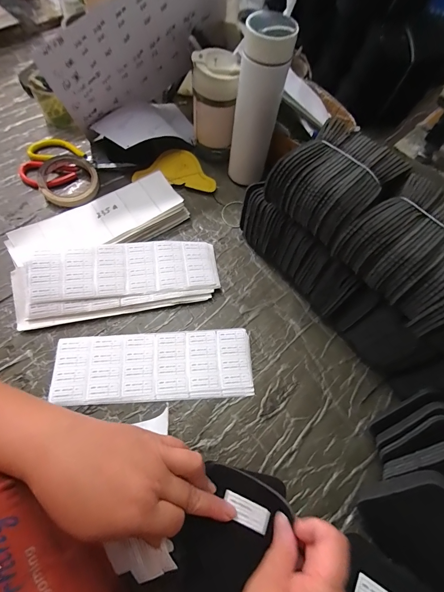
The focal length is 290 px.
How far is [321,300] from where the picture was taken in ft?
1.384

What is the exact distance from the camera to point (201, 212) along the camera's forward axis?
0.510 metres

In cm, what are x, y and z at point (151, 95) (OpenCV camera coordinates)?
(-13.3, -38.2, 55.4)

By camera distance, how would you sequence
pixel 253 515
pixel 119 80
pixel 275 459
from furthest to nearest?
pixel 119 80 > pixel 275 459 > pixel 253 515

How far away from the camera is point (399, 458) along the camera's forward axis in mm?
330

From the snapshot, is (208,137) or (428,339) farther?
(208,137)

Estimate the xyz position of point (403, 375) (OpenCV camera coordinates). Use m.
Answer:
(0.236, 0.104, 0.378)

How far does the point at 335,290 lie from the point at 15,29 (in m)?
0.888

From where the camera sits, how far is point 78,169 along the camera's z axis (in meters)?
0.517

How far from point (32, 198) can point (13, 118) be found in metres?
0.217

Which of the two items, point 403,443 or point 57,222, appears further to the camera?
point 57,222

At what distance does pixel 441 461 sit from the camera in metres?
0.293

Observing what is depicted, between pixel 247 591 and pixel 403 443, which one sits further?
pixel 403 443

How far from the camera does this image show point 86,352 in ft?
1.269

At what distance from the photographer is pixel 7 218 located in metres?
0.468

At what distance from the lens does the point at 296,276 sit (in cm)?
43.7

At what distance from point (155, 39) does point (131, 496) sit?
0.605 m

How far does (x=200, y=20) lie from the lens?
480 mm

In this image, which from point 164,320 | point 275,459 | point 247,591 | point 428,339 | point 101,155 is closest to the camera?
point 247,591

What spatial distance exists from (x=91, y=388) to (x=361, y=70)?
2.378 feet

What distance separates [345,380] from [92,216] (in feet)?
1.466

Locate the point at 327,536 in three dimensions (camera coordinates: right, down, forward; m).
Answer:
(0.081, 0.185, 0.224)

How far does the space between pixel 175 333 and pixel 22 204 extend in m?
0.340
